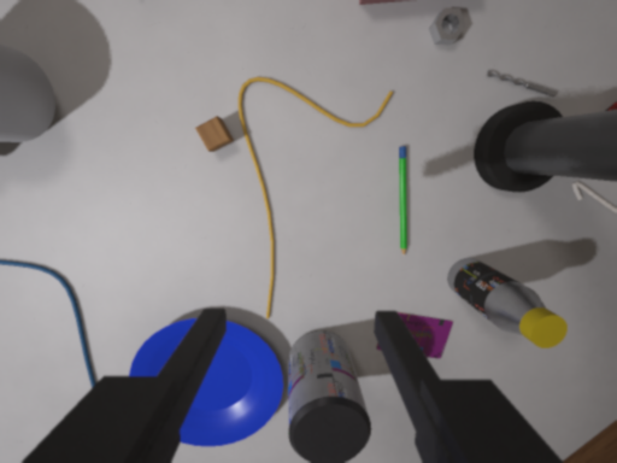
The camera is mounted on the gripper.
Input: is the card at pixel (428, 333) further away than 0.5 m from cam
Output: no
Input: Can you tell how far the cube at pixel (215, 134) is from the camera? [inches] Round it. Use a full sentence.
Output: In camera coordinates, the cube at pixel (215, 134) has a depth of 11 in.
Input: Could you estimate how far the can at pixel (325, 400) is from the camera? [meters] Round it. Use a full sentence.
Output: The z-distance from the camera to the can at pixel (325, 400) is 0.26 m.
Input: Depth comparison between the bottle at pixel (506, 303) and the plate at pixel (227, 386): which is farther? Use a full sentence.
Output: From the camera's viewpoint, the farther of the bottle at pixel (506, 303) and the plate at pixel (227, 386) is the plate.
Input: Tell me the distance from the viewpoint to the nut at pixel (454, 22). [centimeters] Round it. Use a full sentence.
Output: In camera coordinates, the nut at pixel (454, 22) has a depth of 28 cm.
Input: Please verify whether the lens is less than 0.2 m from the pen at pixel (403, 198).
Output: no
